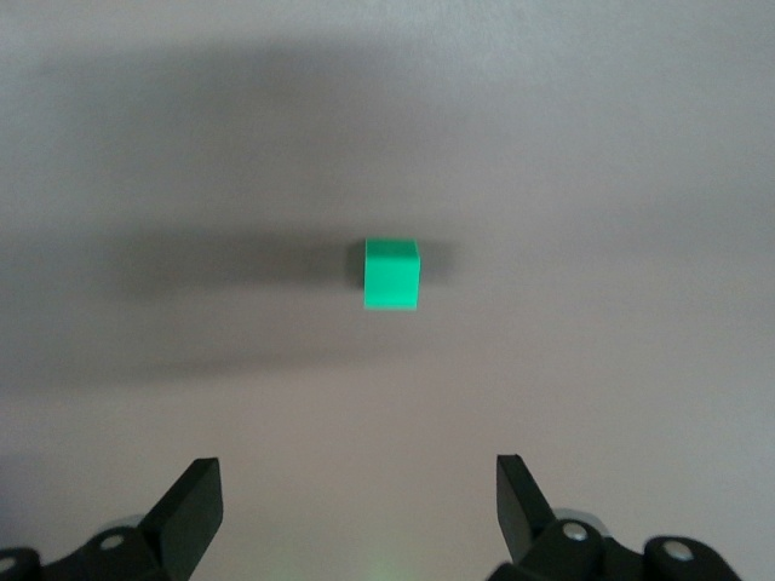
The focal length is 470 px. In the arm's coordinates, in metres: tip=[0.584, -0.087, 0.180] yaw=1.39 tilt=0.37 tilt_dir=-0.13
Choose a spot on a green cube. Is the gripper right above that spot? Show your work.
Green cube: at (391, 287)
Where the gripper would land: (365, 273)
Gap right in the image: about 0.017 m
Gap up in the image: about -0.010 m
Image right, in the arm's axes = (cos(yaw), sin(yaw)) = (cos(1.39), sin(1.39)) = (0.180, 0.984)
Image up, in the arm's axes = (-sin(yaw), cos(yaw)) = (-0.984, 0.180)
Move = gap right * image right + gap up * image up = 0.017 * (0.180, 0.984) + (-0.010) * (-0.984, 0.180) = (0.013, 0.015) m
Target = tip + move = (0.584, -0.087) + (0.013, 0.015) = (0.597, -0.072) m
Distance to move = sqrt(0.013^2 + 0.015^2) = 0.01985 m
Lined up (within 0.02 m)? 0.01985 < 0.02, so yes
